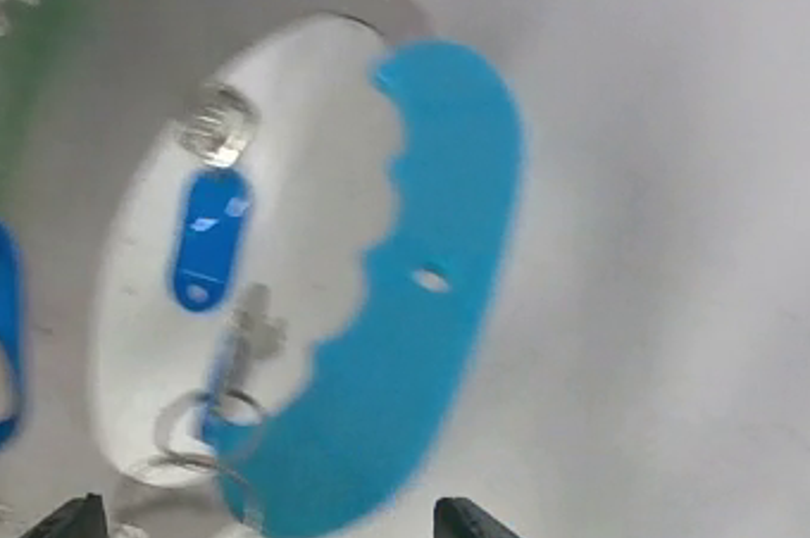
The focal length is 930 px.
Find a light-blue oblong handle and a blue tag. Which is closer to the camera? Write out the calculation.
Light-blue oblong handle: at (358, 432), depth ≈ 16.3 cm
Blue tag: at (220, 198), depth ≈ 30.3 cm
Compare the depths: 16.3 < 30.3
Answer: light-blue oblong handle
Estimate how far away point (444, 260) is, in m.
0.177
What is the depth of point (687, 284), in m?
0.268
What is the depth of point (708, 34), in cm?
25.6
